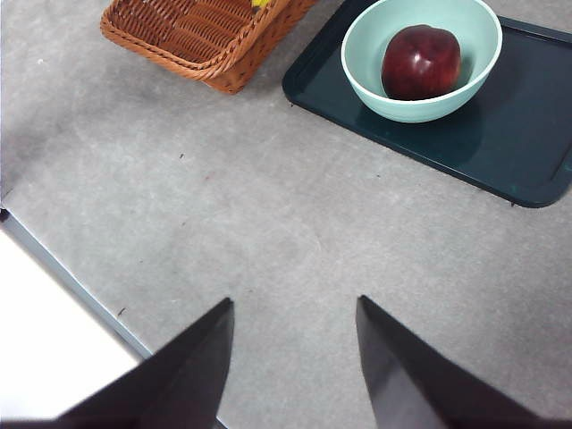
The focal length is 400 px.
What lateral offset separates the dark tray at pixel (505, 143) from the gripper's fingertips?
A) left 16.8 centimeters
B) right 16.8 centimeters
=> B)
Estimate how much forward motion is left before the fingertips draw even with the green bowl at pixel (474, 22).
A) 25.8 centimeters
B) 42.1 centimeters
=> A)
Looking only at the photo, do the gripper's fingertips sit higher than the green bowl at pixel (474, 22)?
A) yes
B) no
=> B)
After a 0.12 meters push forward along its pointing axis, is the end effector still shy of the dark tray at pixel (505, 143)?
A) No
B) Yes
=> B)
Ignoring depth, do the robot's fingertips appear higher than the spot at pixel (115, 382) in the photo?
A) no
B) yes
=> B)
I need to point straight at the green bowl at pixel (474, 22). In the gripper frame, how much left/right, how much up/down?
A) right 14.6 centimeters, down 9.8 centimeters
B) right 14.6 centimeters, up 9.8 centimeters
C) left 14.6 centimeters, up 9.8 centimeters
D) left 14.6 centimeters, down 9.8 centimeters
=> B)
